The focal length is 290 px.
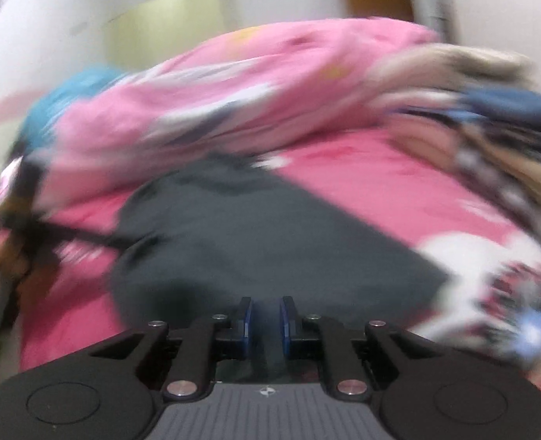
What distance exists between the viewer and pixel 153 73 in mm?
654

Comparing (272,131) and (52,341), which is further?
(272,131)

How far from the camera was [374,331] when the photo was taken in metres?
0.085

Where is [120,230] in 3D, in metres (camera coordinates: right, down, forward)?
(-0.206, 0.012, 0.366)

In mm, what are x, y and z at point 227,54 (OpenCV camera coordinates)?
(-110, -435, 674)

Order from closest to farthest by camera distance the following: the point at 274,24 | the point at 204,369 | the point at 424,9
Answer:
1. the point at 204,369
2. the point at 274,24
3. the point at 424,9

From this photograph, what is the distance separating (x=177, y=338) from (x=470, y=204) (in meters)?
0.339

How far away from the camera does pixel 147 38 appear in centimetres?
191.0

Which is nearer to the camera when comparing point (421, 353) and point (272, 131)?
point (421, 353)

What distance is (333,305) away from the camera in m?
0.178

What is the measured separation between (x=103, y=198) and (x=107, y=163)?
10.2cm

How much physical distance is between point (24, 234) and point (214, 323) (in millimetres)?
237

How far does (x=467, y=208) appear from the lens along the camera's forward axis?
10.95 inches

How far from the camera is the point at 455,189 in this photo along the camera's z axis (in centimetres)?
33.7

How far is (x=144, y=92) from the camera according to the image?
623 millimetres

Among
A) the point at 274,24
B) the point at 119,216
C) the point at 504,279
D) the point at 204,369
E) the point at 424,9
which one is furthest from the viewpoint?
the point at 424,9

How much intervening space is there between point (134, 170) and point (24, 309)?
44.9 centimetres

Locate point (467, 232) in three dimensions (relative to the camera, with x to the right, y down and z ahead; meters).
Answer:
(0.189, 0.010, 0.234)

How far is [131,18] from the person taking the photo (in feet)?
5.972

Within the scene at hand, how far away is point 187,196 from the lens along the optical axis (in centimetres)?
42.3

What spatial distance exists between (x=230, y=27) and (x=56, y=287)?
2.468m

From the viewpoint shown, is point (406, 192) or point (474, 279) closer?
point (474, 279)

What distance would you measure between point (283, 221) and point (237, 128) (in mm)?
377
